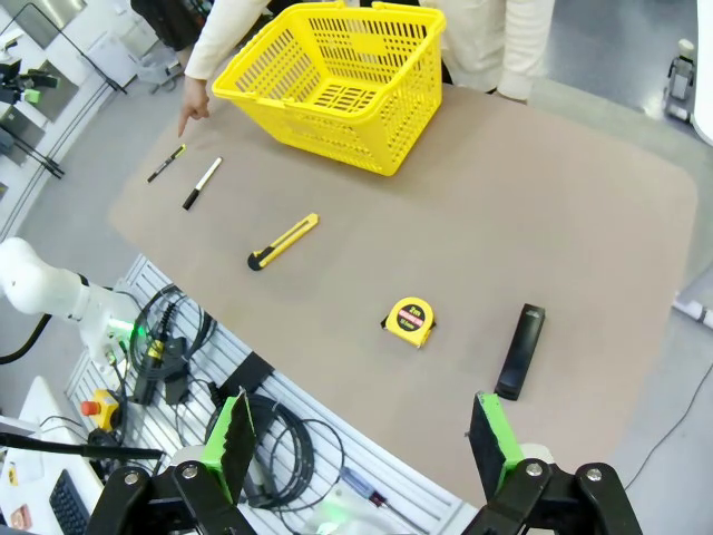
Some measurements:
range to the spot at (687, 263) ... 118.0 cm
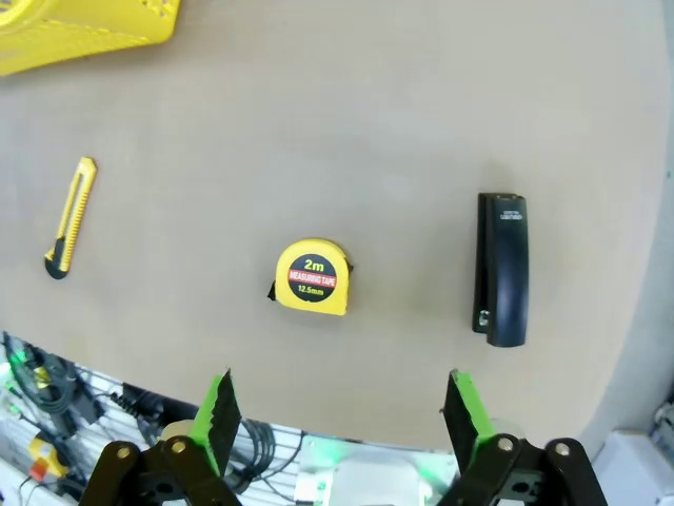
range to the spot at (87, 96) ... 30.3 cm
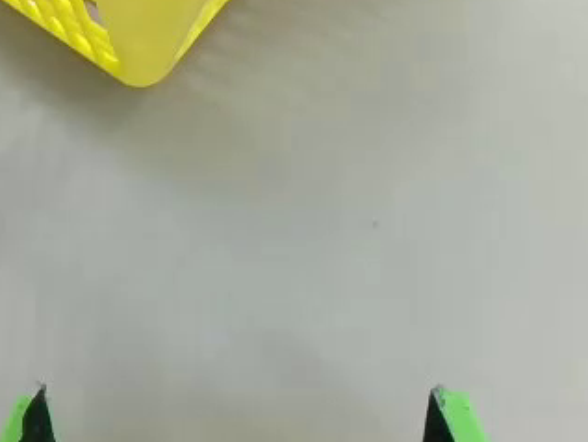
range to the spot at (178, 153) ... 25.9 cm
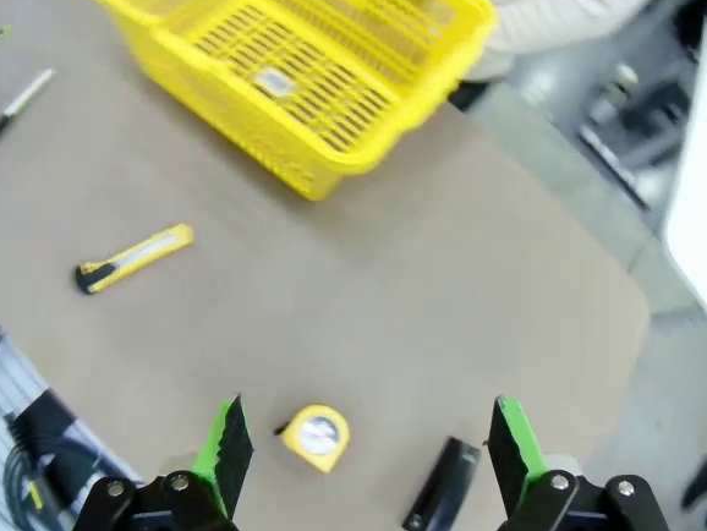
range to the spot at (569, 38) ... 49.2 cm
